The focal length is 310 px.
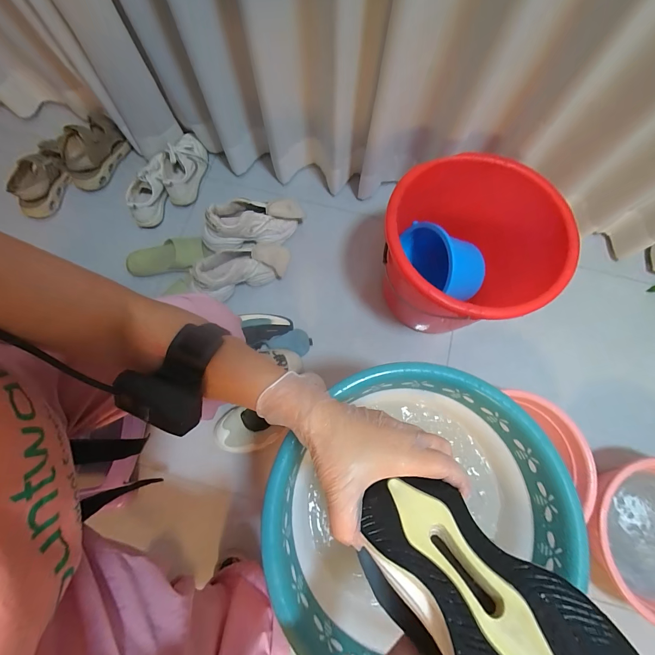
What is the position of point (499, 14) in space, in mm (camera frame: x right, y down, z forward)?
(302, -548, 540)

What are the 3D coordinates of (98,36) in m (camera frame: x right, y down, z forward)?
(-0.480, -0.609, 0.645)

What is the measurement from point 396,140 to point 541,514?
817 millimetres

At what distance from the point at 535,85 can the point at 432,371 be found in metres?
0.612

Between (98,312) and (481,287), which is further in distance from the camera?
(481,287)

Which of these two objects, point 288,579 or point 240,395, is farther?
point 288,579

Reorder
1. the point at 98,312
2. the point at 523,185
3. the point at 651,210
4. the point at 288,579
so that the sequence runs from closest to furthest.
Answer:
the point at 98,312, the point at 288,579, the point at 523,185, the point at 651,210

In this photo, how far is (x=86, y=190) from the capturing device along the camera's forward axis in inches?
34.75

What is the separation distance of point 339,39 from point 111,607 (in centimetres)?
82.6

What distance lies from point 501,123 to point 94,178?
1054 mm

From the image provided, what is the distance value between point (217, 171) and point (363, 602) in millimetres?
1001

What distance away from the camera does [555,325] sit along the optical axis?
2.854 feet

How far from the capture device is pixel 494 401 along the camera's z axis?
39.8cm

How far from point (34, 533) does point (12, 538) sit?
0.016 m

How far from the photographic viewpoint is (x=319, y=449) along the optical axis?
0.248 meters

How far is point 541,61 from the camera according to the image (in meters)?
0.559

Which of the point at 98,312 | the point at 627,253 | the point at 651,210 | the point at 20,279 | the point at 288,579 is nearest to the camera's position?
the point at 20,279

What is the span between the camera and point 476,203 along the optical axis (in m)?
0.658

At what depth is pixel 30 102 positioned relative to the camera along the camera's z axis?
0.898 metres

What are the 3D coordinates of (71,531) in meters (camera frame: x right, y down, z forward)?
(-0.201, 0.160, 0.243)

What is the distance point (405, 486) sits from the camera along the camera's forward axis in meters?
0.260

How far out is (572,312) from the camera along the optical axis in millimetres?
861

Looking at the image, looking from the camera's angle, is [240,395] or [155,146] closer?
[240,395]
